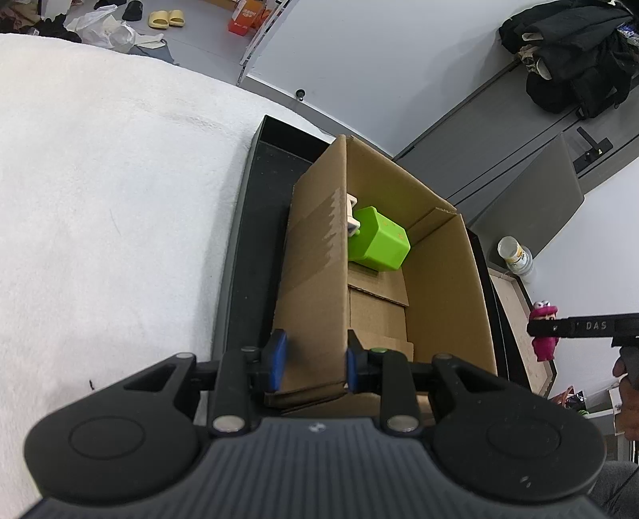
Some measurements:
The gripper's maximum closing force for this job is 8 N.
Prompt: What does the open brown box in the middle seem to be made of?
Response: It seems to be made of corrugated cardboard.

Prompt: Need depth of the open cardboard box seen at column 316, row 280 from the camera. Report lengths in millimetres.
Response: 179

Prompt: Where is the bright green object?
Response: inside the brown box

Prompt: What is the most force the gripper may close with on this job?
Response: The gripper may close with at most 8 N.

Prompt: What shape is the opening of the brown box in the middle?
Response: a long rectangle

